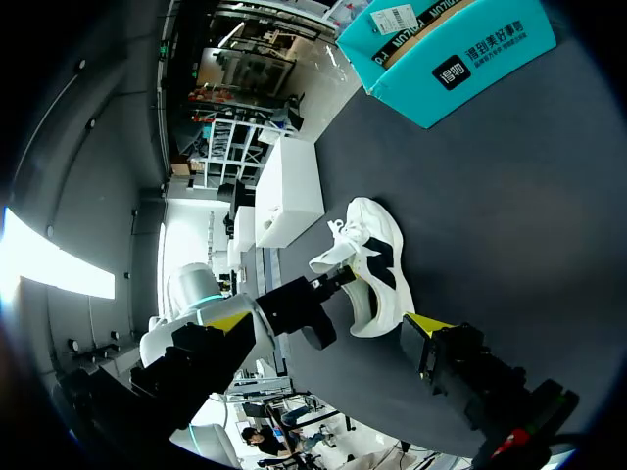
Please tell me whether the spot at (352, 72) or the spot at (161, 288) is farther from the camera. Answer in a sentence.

Given the spot at (352, 72) and the spot at (161, 288), the farther one from the lens is the spot at (161, 288).

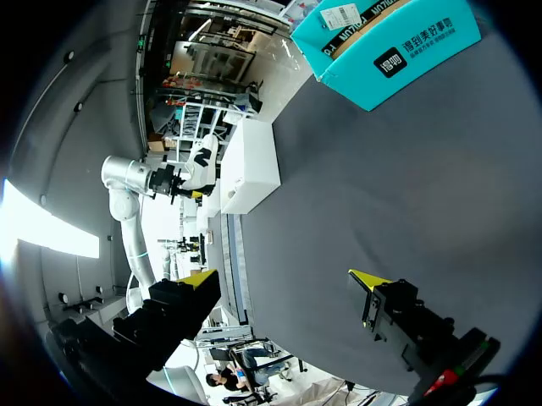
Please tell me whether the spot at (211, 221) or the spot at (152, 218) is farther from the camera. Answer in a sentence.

Given the spot at (211, 221) and the spot at (152, 218), the farther one from the lens is the spot at (152, 218).

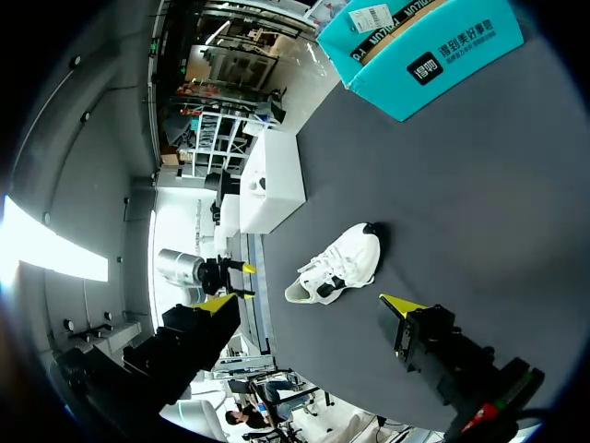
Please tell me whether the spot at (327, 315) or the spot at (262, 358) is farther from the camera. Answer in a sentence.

Given the spot at (327, 315) and the spot at (262, 358), the farther one from the lens is the spot at (262, 358).

